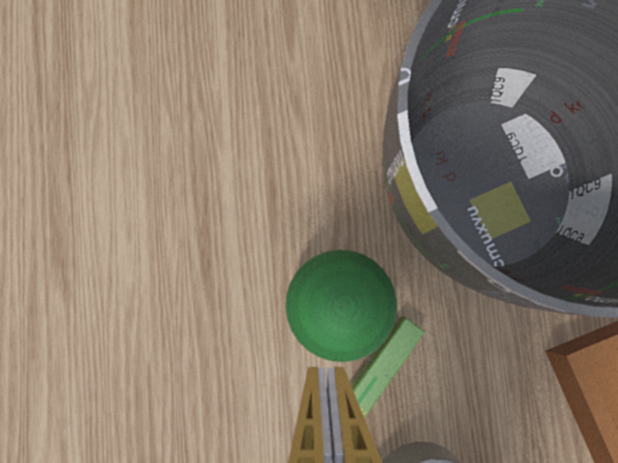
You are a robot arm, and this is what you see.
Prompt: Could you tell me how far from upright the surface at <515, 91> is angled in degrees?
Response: 22

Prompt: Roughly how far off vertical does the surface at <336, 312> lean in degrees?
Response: 81

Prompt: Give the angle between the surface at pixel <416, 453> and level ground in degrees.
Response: 90

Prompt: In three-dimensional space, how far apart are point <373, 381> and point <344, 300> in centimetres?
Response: 6.2

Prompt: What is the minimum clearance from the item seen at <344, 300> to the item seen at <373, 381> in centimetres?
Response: 0.7

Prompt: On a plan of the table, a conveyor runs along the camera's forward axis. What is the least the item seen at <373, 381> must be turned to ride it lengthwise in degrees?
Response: 34

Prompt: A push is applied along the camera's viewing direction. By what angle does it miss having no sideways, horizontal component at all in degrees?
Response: 7

